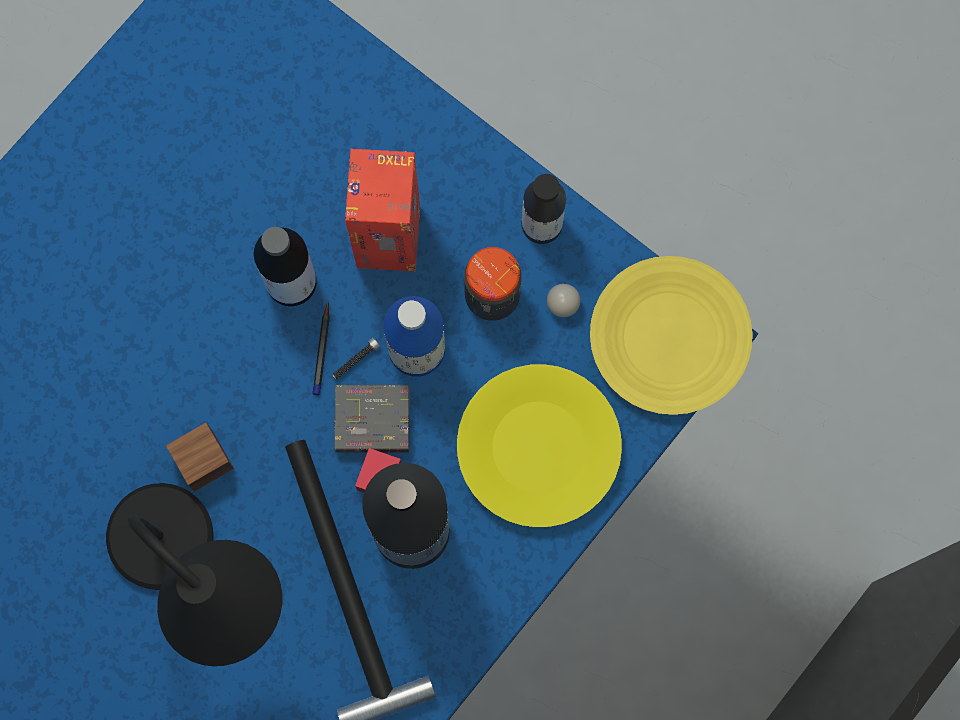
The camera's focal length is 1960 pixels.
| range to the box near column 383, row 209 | 2.14 m |
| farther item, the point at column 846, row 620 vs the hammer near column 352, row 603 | The point at column 846, row 620 |
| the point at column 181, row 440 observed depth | 2.25 m |
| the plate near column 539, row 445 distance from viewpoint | 2.29 m |
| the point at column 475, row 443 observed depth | 2.29 m |
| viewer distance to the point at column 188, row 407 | 2.31 m |
